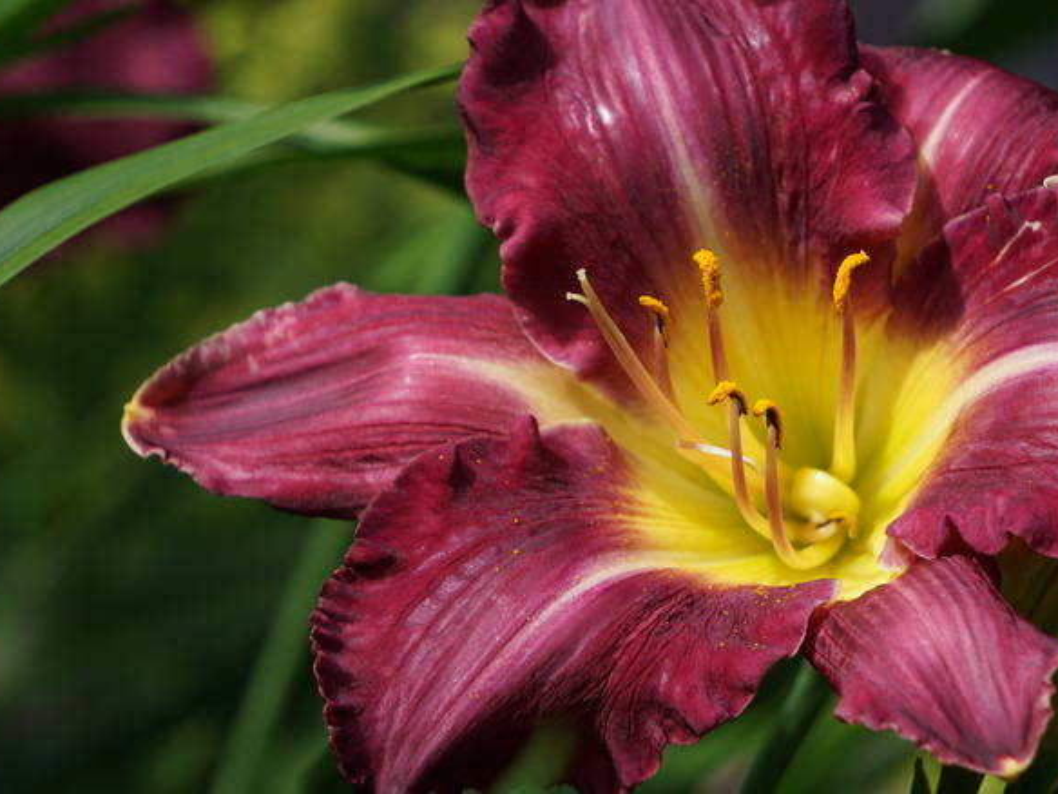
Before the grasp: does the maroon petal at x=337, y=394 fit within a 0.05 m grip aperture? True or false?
true
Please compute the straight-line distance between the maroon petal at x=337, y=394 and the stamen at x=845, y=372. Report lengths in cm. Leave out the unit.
5.9
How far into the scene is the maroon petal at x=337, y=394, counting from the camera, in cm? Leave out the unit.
29.2
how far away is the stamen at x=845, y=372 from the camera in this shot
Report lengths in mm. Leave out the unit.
298
